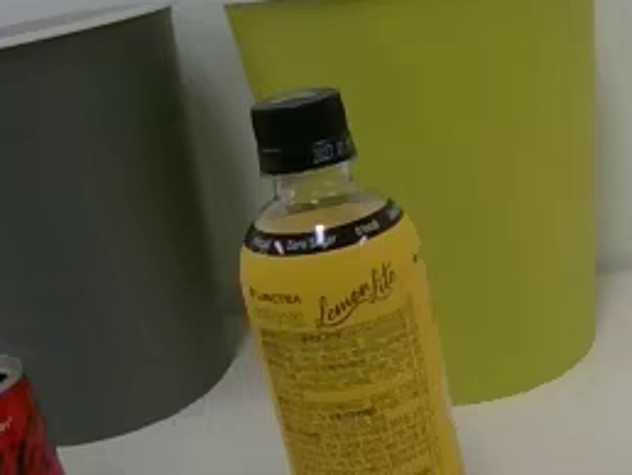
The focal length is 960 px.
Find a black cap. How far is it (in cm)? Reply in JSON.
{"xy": [292, 130], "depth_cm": 30.2}
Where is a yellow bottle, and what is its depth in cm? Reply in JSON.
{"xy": [339, 299], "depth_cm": 31.0}
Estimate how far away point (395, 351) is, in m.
0.33
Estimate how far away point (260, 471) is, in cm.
51.4
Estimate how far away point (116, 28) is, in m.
0.49
